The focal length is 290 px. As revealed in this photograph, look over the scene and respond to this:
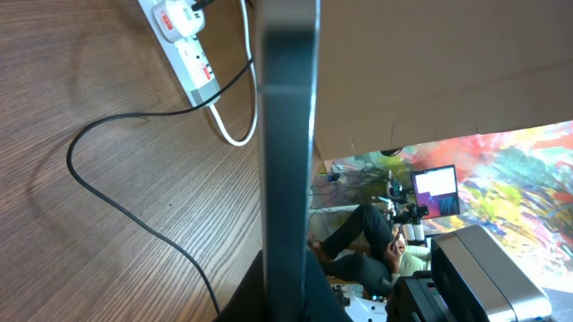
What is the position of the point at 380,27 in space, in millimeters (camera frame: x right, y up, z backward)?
(221, 320, -686)

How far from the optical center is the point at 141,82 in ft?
1.22

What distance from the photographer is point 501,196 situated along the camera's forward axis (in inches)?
88.29

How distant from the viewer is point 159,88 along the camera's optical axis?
0.40m

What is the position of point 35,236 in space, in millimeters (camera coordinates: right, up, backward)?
(-221, -66, -252)

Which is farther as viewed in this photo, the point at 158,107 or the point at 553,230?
the point at 553,230

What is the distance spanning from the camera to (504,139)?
2066 mm

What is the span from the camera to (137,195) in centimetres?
34.5

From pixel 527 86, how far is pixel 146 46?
0.79m

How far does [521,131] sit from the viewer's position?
2.01 metres

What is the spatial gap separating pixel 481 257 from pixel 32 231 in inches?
13.07

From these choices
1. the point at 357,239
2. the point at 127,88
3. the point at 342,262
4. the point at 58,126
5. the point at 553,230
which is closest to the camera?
the point at 58,126

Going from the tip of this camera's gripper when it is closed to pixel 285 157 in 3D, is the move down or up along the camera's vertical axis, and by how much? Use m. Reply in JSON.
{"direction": "up", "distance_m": 0.034}

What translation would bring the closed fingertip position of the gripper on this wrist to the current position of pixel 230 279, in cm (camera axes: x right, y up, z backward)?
(-9.2, -16.0, -38.0)

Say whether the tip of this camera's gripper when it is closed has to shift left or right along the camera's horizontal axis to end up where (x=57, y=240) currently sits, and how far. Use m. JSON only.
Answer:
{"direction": "left", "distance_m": 0.212}

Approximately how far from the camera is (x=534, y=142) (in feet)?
6.62

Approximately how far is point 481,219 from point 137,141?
2.74 m

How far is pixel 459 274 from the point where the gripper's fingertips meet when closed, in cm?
7.9

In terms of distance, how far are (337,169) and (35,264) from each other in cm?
236.4

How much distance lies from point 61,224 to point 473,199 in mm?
2690

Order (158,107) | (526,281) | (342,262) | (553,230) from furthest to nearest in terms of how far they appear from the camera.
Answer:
(553,230) > (342,262) > (158,107) > (526,281)

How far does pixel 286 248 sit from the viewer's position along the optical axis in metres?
0.06

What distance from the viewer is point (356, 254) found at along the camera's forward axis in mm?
1795

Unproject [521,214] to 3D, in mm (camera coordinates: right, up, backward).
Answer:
(1841, -413, -2253)

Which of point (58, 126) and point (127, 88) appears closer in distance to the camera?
point (58, 126)

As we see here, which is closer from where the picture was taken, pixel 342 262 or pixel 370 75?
pixel 370 75

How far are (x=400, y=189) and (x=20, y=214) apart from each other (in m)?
2.37
